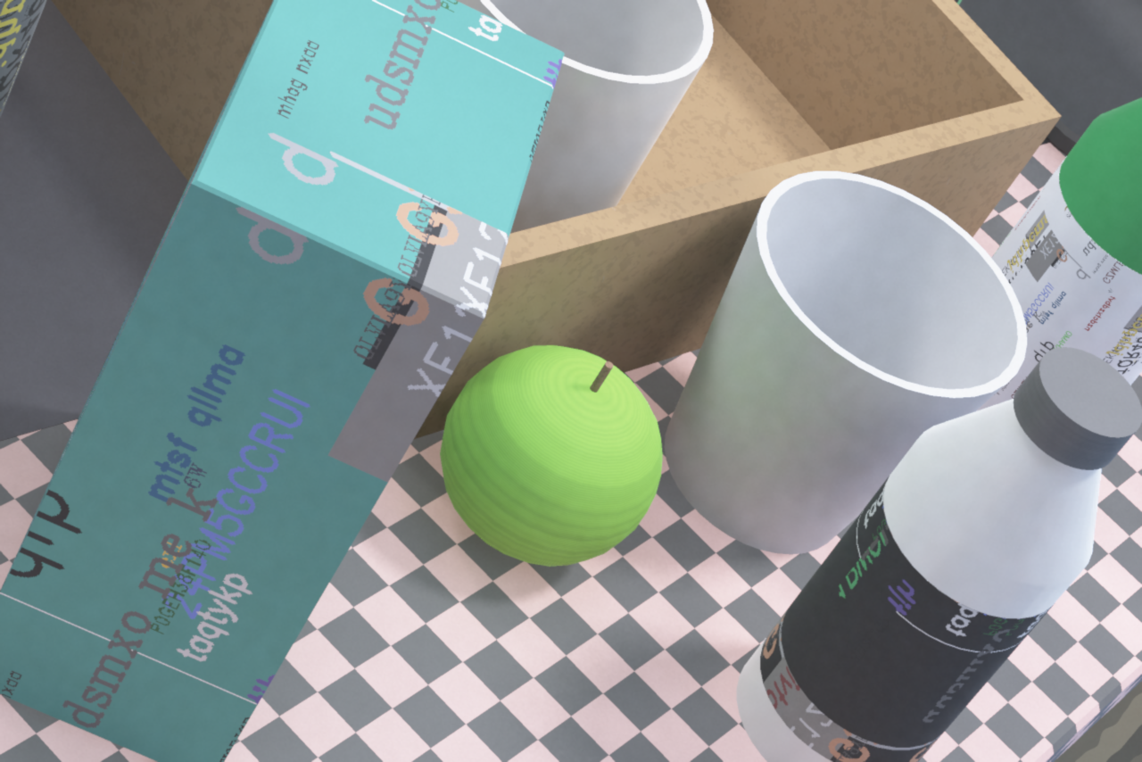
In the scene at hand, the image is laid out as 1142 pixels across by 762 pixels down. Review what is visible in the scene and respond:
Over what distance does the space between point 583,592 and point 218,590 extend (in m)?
0.170

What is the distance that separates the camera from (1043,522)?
730 millimetres

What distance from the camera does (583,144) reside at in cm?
81.9

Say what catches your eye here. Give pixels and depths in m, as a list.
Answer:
- bottle (941, 573): 0.739 m

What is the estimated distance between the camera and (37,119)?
84.9 cm

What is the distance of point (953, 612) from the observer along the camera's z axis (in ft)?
2.442

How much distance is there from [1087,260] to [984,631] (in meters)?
0.161

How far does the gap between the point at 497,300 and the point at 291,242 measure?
7.74 inches

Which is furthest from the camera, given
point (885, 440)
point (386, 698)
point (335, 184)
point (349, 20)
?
point (885, 440)

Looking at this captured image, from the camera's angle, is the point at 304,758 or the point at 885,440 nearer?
the point at 304,758

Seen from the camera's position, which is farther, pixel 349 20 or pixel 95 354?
pixel 95 354

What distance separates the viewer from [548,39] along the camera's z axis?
2.917 feet

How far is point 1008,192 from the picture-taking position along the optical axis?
41.05 inches

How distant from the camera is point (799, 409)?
80.8cm

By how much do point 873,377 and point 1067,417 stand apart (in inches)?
3.39

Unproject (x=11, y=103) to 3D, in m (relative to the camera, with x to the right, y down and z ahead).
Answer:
(-0.166, -0.082, 0.849)

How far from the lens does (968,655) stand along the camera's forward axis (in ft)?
2.478

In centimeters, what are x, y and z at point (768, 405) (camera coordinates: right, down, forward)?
(5.6, 0.7, 81.5)
